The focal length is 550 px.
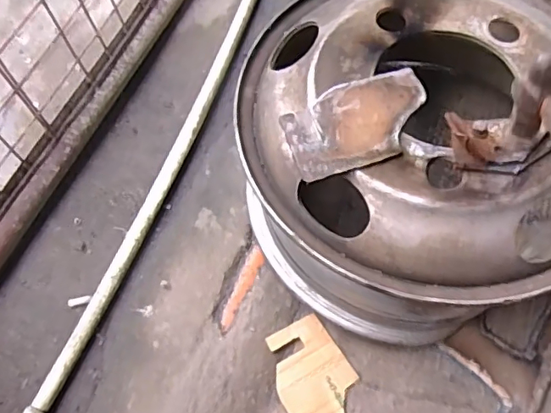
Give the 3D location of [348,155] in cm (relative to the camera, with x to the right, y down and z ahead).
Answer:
(7.0, -4.8, 52.0)

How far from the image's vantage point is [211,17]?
0.92m

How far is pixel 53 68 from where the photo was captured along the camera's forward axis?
35.88 inches

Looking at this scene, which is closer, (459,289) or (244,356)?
(459,289)

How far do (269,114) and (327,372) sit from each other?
30.8 centimetres

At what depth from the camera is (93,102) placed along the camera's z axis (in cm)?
80.3

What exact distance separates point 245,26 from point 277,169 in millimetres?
418

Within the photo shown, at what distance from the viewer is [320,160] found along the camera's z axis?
1.688 ft

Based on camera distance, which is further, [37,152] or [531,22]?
[37,152]

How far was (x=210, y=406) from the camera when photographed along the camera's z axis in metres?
0.62

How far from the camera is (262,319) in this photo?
0.67m

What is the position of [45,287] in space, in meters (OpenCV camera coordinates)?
(-0.298, 0.105, 0.717)

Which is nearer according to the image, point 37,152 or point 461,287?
point 461,287

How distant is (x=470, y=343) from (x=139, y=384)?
0.39 meters

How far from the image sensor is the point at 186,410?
2.039 ft

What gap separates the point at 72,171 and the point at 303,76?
1.279 ft

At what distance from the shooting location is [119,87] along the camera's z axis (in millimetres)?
841

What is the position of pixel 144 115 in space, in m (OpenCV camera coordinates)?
(-0.199, -0.139, 0.849)

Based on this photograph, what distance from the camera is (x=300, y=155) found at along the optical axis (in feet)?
1.70

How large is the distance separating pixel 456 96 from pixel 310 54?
32.5 centimetres

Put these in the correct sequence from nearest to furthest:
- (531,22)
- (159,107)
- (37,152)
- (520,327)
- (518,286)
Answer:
(518,286)
(531,22)
(520,327)
(37,152)
(159,107)

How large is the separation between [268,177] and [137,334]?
0.891 feet

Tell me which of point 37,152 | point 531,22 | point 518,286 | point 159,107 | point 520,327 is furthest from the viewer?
point 159,107
